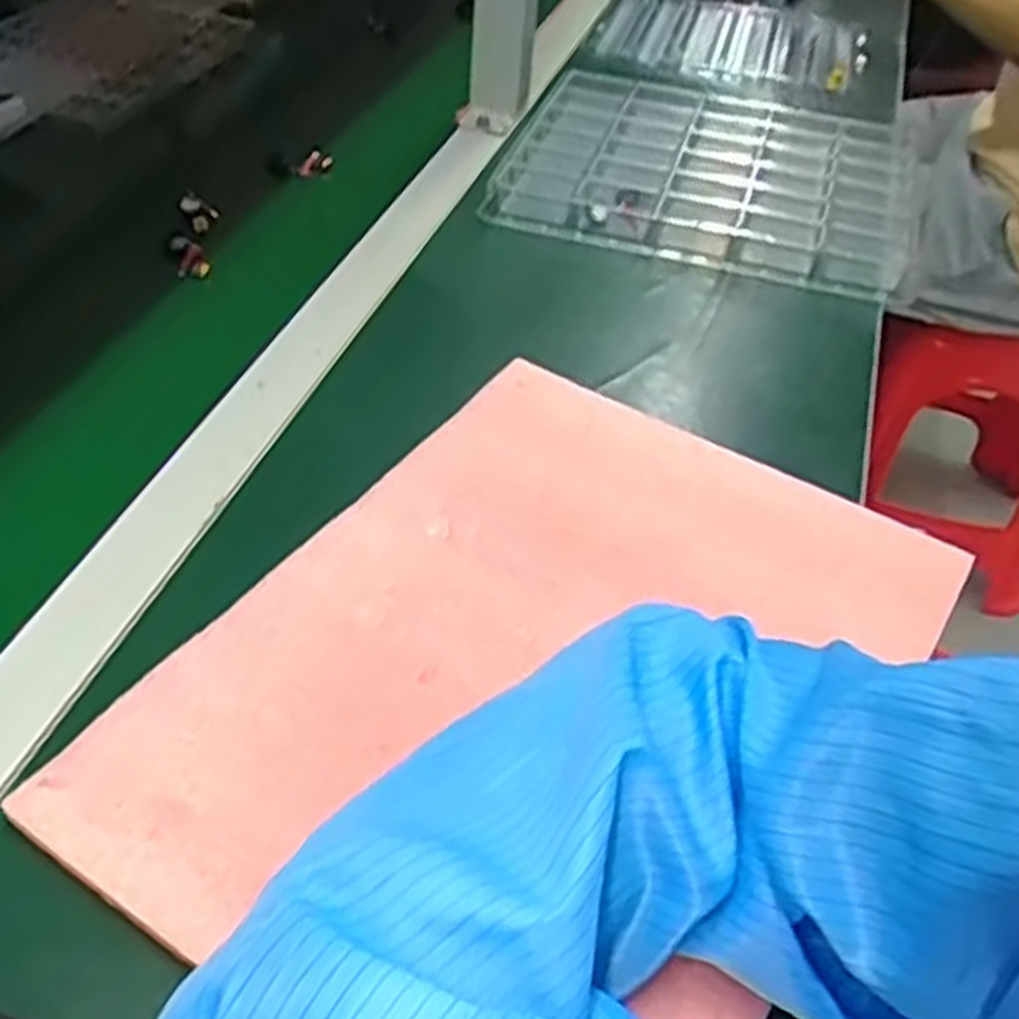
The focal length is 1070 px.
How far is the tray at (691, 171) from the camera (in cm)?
76.5
